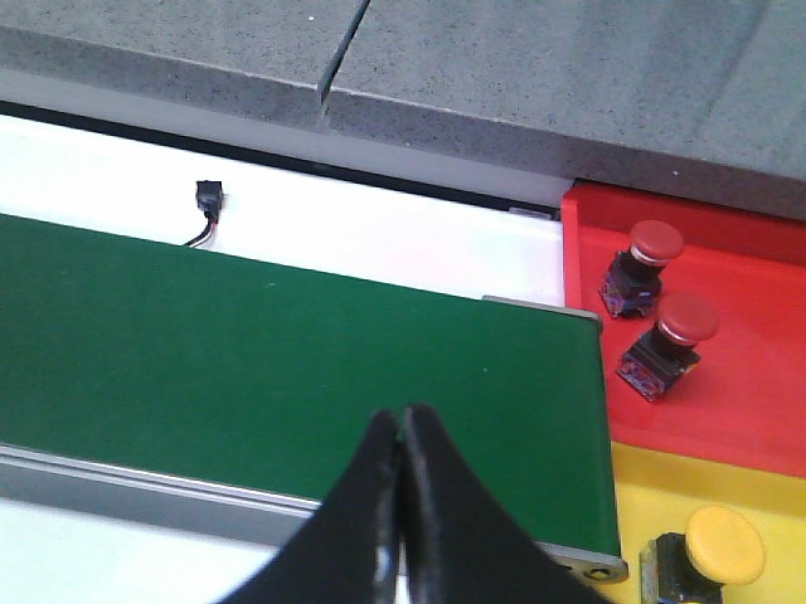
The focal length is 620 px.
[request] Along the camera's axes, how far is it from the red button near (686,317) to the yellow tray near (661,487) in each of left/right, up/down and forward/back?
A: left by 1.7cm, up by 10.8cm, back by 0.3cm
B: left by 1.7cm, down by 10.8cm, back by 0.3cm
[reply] B: left by 1.7cm, down by 10.8cm, back by 0.3cm
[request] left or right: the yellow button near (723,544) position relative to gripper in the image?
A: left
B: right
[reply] B: right
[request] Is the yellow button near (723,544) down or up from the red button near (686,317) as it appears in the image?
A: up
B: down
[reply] B: down
